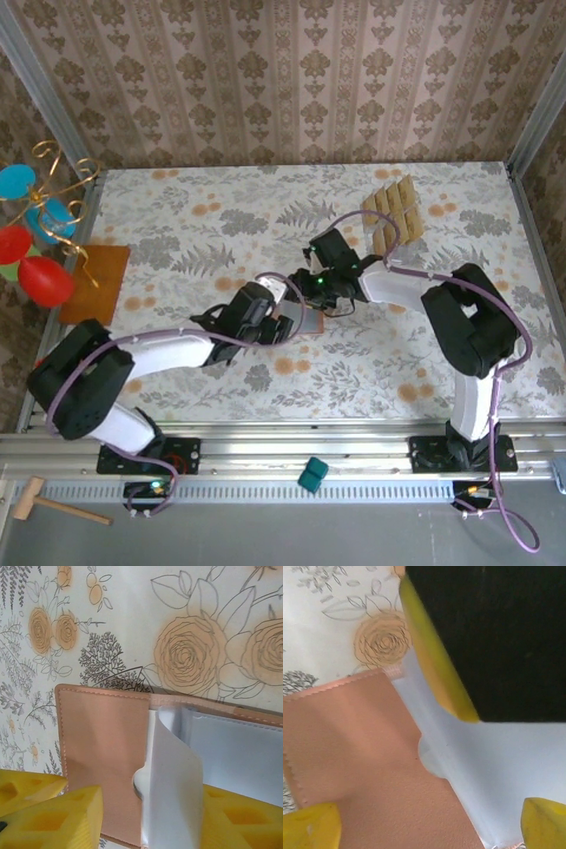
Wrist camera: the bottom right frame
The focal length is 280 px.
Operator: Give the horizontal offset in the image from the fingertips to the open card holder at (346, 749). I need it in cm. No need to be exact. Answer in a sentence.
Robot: For the fingers to line up with the open card holder at (346, 749), the hand should shift 4 cm to the left.
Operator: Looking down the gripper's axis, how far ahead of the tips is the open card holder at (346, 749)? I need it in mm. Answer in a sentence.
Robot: The remaining forward travel before the fingers are even with the open card holder at (346, 749) is 27 mm.
